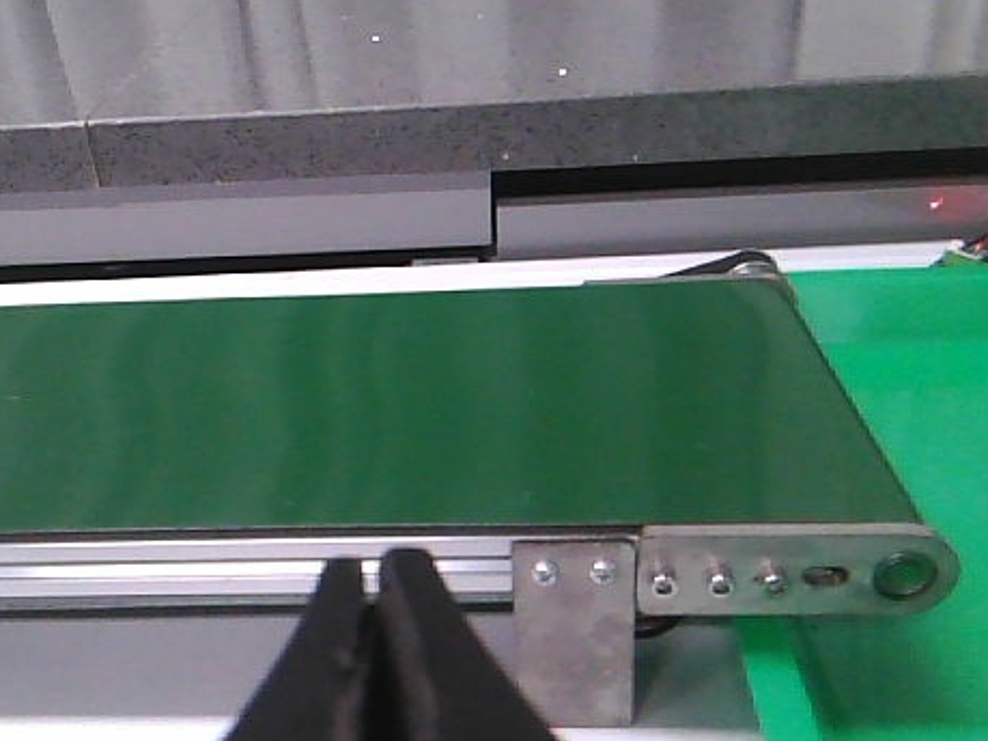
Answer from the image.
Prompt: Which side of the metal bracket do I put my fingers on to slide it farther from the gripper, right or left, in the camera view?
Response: Left.

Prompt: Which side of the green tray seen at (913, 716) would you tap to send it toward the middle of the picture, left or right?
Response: Right.

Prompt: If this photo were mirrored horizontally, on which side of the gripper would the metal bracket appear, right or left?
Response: Left.

